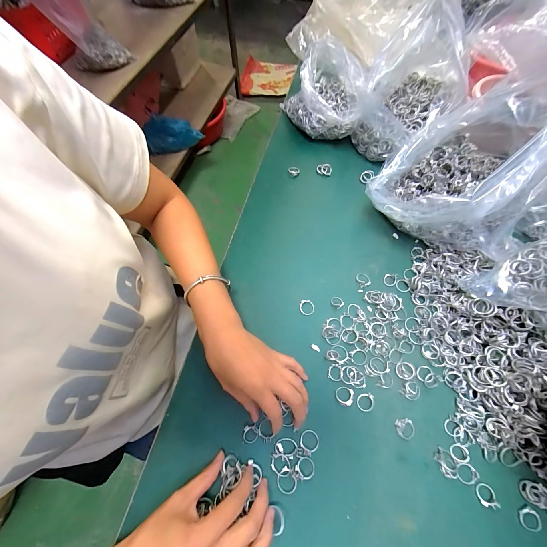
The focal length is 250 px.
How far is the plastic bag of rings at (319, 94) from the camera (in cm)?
47.2
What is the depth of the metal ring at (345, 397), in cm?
30.8
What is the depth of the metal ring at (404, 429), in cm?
29.8
